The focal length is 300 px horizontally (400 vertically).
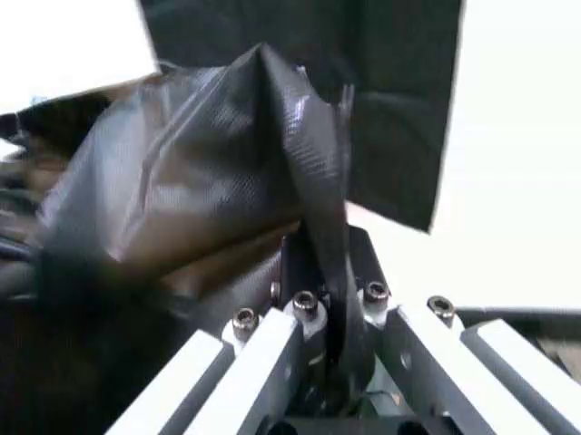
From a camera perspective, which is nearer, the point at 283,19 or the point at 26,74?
the point at 283,19

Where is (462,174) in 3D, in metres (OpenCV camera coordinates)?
(0.214, -0.042, 0.356)

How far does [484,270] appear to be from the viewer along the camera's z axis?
0.412 m

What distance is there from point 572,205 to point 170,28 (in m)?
0.479

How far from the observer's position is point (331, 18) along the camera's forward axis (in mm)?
277

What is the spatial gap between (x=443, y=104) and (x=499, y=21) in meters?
0.080

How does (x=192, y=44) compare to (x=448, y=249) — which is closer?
(x=192, y=44)

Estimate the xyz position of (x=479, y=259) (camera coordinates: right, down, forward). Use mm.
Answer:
(268, 41, 405)

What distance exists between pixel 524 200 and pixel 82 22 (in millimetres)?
565

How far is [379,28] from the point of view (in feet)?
0.892

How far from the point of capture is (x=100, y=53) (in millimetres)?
371

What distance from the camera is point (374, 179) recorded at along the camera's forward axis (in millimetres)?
343

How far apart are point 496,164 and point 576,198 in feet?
0.332

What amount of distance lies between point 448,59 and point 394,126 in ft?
0.216

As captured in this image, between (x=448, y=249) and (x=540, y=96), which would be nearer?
(x=540, y=96)

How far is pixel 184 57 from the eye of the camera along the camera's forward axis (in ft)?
0.992

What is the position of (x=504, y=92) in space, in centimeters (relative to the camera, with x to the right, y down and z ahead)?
(23.1, -10.1, 30.8)

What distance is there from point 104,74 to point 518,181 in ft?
1.734

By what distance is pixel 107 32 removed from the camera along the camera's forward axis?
356mm

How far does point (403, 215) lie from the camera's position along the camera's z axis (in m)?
0.350

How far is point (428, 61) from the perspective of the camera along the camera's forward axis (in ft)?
0.899
